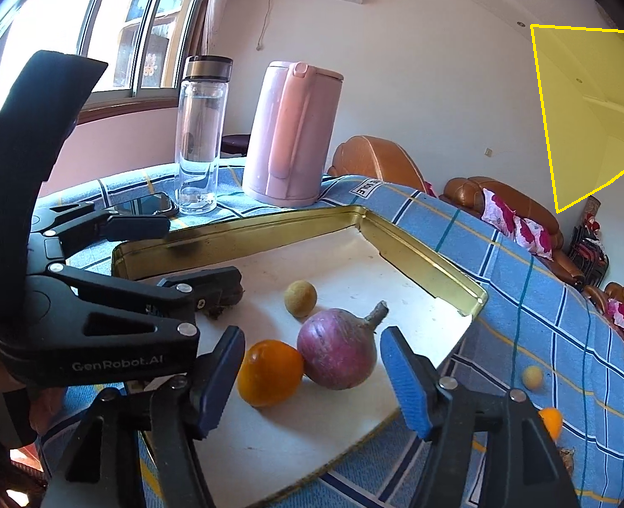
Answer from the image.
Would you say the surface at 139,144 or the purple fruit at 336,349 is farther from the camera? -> the surface at 139,144
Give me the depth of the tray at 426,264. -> 0.267 meters
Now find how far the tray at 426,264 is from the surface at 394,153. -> 1.201 meters
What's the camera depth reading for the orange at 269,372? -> 0.123 meters
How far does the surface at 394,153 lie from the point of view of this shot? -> 1.281 meters
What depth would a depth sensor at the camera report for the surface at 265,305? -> 0.206 meters
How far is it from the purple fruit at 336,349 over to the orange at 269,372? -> 0.039 meters
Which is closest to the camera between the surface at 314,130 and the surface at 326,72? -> the surface at 326,72
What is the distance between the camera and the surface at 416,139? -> 2.208 meters
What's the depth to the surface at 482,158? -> 2.217 meters
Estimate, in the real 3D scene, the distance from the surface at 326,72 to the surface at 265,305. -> 0.316 meters
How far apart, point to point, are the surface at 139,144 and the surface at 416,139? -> 2.341 meters
